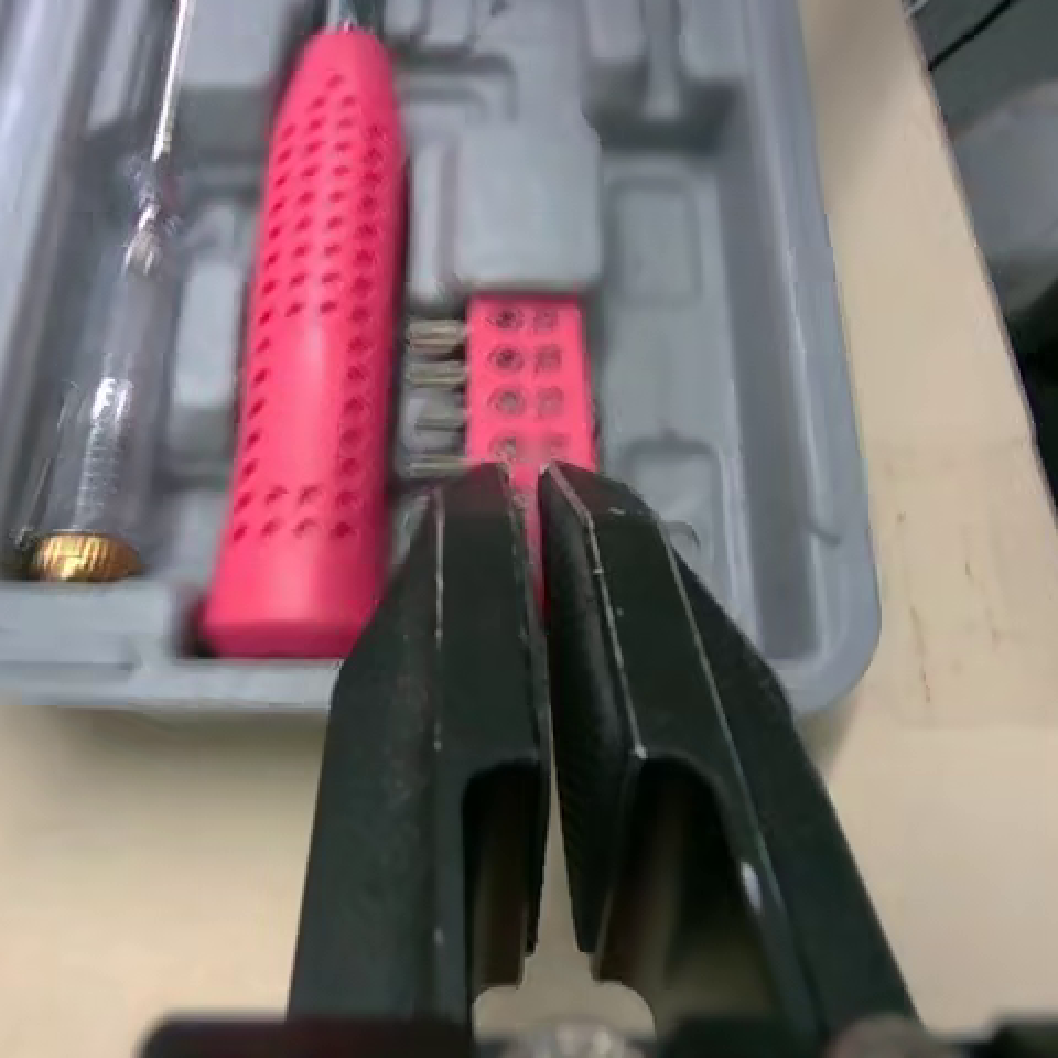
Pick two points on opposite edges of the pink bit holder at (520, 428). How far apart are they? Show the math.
Actual size ~ 1.7 cm
Endpoints: (468, 428), (596, 428)
Size in pixels = 596 - 468 = 128 px
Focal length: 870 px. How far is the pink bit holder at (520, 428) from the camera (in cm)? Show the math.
Depth = focal length * actual size / size in pixels = 870 * 1.7 / 128 = 11.6 cm
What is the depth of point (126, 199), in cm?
13.2
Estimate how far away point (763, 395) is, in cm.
12.4
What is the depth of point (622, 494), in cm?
9.0
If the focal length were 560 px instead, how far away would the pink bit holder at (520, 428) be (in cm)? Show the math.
Depth = focal length * actual size / size in pixels = 560 * 1.7 / 128 = 7.4 cm
